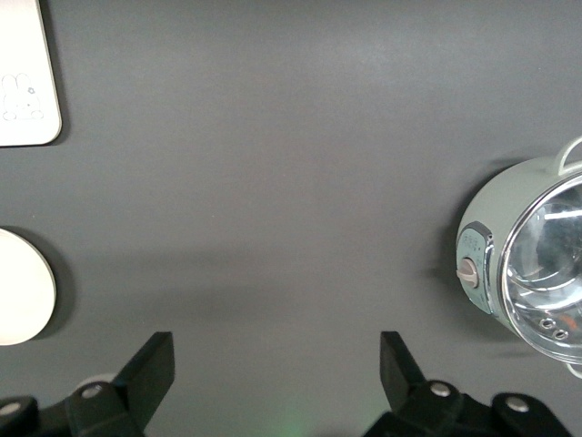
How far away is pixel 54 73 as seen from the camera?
492 millimetres

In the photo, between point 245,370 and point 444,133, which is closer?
point 444,133

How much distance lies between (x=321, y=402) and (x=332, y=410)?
24mm

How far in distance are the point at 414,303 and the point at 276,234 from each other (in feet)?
0.80

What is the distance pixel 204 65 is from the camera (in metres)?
0.48

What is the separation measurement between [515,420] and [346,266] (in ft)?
1.50

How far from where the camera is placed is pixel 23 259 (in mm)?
550

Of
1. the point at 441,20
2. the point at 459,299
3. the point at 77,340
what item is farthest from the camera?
the point at 77,340

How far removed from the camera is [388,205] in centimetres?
52.2

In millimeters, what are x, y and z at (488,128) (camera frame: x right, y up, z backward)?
(276, 129, -493)

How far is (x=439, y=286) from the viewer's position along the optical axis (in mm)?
549

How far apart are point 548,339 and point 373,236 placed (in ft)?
0.81

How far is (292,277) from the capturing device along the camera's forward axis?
552mm

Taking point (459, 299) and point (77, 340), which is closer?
point (459, 299)

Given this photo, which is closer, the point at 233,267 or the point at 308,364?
the point at 233,267

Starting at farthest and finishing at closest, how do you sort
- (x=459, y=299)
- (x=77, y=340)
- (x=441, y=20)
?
(x=77, y=340) > (x=459, y=299) > (x=441, y=20)

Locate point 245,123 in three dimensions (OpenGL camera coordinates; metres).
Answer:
(-0.069, 0.137, -0.500)

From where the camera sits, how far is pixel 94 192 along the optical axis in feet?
1.74

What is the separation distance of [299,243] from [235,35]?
1.002 ft

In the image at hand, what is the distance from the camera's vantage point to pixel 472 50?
1.545ft

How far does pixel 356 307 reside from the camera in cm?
56.1

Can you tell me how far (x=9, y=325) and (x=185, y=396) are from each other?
311 millimetres

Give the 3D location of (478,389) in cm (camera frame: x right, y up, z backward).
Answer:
(31.3, -28.6, -58.9)
